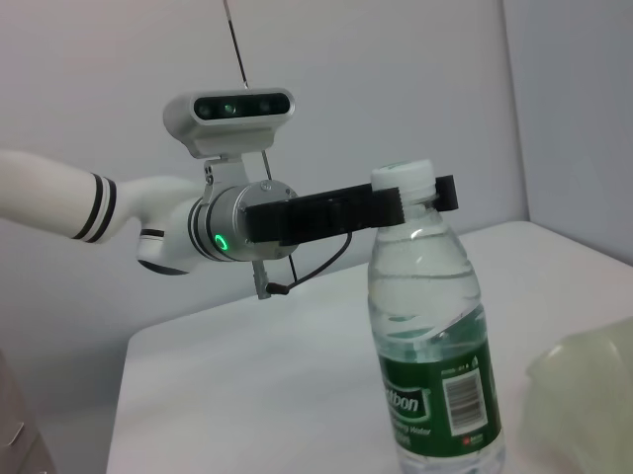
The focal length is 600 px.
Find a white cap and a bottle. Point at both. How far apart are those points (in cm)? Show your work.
White cap: at (413, 178), depth ≈ 32.6 cm
Bottle: at (413, 313), depth ≈ 32.9 cm
Difference in the image plane ≈ 7.4 cm
Depth difference = 32.9 − 32.6 = 0.3 cm
Total distance = √(difference in the image plane² + depth difference²) = √(7.4² + 0.3²) = 7.4 cm
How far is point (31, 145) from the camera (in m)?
0.730
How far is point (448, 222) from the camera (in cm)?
89.3
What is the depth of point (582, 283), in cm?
67.8
